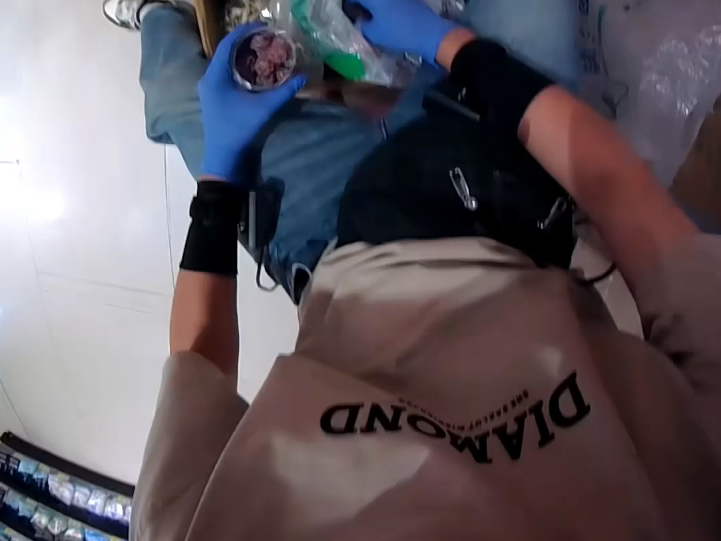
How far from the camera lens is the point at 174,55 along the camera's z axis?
57.7 cm

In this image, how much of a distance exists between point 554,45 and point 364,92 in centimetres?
61.0

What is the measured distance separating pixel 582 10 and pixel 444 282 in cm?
45.1

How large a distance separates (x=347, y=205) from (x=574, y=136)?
23.5 cm

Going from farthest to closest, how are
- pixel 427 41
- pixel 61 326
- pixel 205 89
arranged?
pixel 61 326
pixel 427 41
pixel 205 89

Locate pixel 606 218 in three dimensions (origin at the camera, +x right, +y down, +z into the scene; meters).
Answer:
(0.214, -0.039, 0.306)

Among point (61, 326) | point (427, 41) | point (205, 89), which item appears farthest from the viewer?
point (61, 326)

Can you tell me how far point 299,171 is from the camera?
475 millimetres

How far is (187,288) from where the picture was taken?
0.430 meters

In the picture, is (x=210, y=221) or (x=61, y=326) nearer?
(x=210, y=221)

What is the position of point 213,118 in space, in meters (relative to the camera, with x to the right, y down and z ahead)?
(-0.165, -0.168, 0.415)

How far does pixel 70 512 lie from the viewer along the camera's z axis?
146.3cm

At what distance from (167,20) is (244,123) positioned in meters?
0.500

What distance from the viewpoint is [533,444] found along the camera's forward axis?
0.704 feet

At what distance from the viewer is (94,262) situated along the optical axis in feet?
3.882

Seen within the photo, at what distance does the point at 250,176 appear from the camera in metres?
0.463

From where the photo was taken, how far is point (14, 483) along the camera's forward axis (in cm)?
143.3

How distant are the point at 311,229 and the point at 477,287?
0.210 meters

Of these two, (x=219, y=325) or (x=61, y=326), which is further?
(x=61, y=326)

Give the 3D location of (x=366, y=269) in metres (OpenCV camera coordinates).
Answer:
(0.006, -0.001, 0.381)

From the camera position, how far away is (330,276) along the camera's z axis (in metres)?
0.411

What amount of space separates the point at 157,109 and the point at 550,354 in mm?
591
